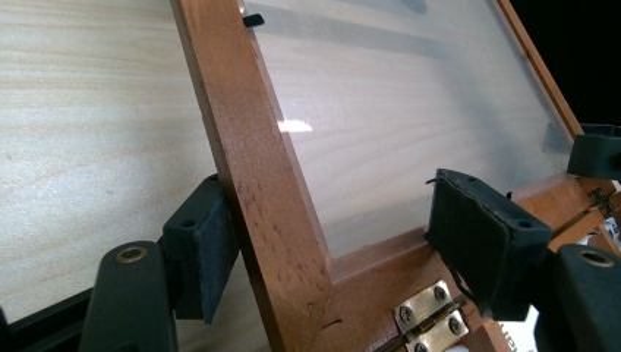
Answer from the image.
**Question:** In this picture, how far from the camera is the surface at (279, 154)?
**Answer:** 3.1 inches

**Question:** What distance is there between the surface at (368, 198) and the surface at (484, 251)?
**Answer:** 3.7 inches

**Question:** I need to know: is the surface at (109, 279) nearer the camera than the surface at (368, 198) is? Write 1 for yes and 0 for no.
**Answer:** 1

